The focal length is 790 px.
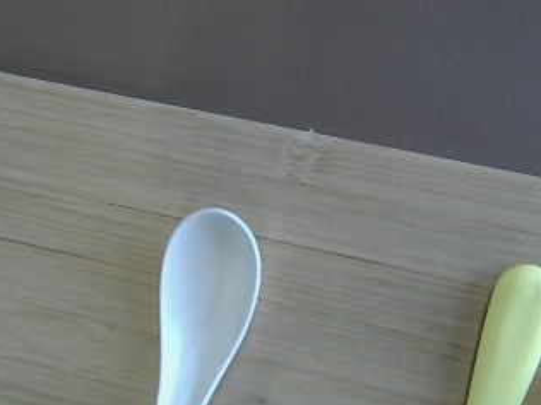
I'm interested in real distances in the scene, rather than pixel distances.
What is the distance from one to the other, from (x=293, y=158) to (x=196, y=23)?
0.070 m

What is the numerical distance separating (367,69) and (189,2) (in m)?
0.076

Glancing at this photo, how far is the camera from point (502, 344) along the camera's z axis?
0.272 m

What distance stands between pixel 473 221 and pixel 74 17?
177 mm

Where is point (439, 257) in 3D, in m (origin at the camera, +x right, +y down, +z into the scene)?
(0.060, 0.020, 0.284)

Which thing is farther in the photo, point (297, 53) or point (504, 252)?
point (297, 53)

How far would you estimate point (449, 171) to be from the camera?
28.3 cm

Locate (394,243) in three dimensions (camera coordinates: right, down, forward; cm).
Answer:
(4.5, 1.5, 28.6)

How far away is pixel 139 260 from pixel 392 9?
5.36 inches

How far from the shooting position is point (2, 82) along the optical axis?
1.012 ft

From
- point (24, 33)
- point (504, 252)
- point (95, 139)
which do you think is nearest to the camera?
point (504, 252)

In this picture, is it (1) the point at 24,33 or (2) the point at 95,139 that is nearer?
(2) the point at 95,139

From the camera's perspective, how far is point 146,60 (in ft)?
1.036

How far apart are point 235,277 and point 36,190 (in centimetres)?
8.7

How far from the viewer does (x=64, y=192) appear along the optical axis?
0.305 meters

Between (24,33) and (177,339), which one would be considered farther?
(24,33)

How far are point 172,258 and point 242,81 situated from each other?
77 millimetres

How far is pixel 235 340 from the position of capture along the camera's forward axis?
0.286 m

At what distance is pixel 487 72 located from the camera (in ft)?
0.971

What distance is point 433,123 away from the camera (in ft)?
0.981

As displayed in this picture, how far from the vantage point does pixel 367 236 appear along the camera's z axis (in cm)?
28.8

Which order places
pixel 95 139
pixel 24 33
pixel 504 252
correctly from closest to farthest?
pixel 504 252 < pixel 95 139 < pixel 24 33

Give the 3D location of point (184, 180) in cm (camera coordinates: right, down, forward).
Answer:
(-3.3, -0.8, 29.8)
